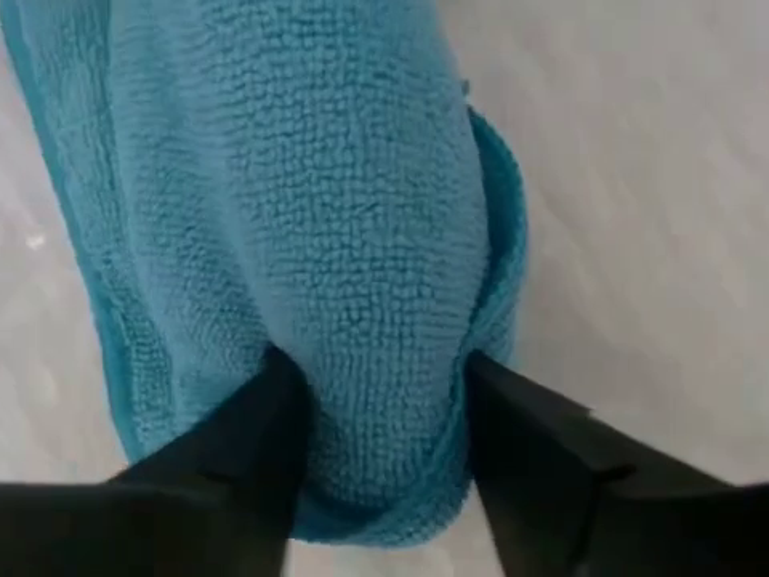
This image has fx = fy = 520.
1. Give me the range from the camera to the towel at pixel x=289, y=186. In centimeters, please. Format: JSON
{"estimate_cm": 8.6}
2. Seen from my wrist camera, is the towel above or below my line, and how far? In centimeters, please. Format: JSON Use signs: + is down.
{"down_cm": -4.2}
3. distance left right from fingers to the towel? In centimeters, please. Format: JSON Positive means right.
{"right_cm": -1.8}
